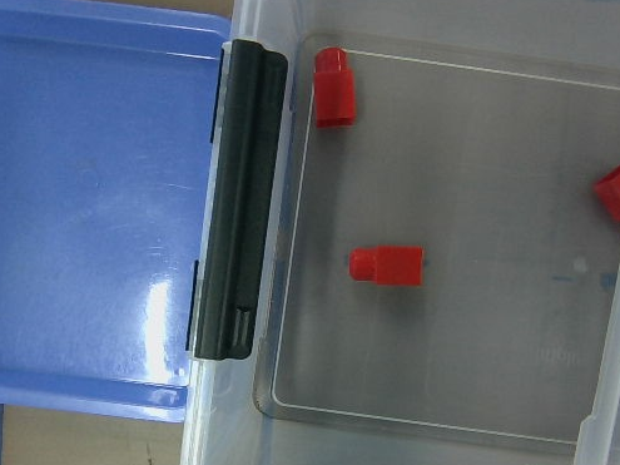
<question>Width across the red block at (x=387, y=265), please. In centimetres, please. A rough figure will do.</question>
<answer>3 cm</answer>
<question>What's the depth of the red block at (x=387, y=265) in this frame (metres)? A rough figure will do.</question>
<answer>0.46 m</answer>
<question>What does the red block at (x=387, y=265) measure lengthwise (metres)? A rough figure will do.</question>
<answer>0.06 m</answer>
